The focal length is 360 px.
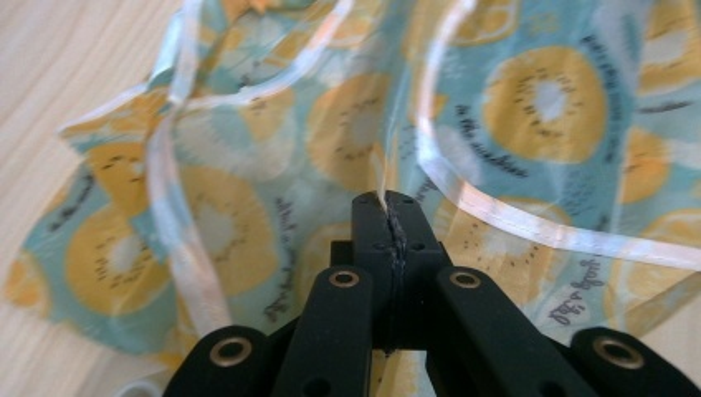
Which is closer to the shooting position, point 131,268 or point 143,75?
point 131,268

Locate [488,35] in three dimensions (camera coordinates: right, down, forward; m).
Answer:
(0.054, -0.064, 0.139)

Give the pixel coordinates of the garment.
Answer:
[248, 166]

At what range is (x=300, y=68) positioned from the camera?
15.4 centimetres

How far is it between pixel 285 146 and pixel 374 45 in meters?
0.058

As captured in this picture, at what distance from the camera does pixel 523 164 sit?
0.395ft

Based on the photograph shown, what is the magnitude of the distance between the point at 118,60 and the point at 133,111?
49mm

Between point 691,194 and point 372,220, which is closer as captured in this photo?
point 372,220

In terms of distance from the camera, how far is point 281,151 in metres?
0.137

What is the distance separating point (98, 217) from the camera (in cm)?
14.9

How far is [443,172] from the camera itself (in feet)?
0.381

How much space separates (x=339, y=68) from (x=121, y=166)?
104 mm

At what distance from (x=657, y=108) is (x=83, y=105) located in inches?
11.51

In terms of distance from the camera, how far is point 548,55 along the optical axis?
0.435ft

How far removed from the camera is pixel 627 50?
14.0 cm

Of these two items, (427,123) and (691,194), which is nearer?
(427,123)

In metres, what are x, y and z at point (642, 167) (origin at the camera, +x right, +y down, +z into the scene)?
(0.143, -0.015, 0.174)

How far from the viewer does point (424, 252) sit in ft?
0.261
